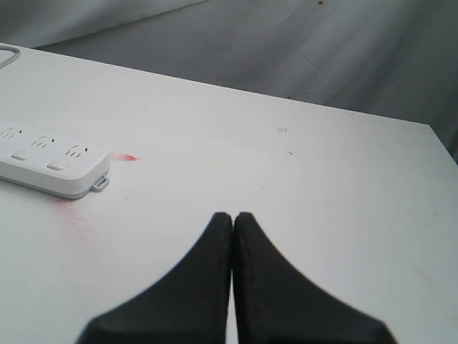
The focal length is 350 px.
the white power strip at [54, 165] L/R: left
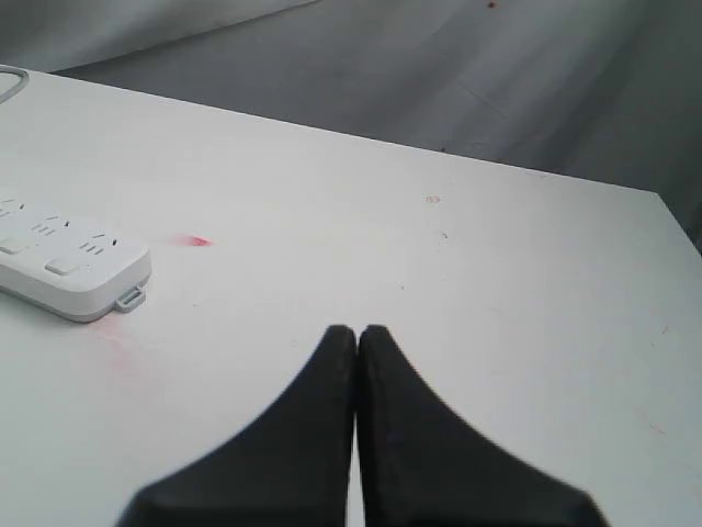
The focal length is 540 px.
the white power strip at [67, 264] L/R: left
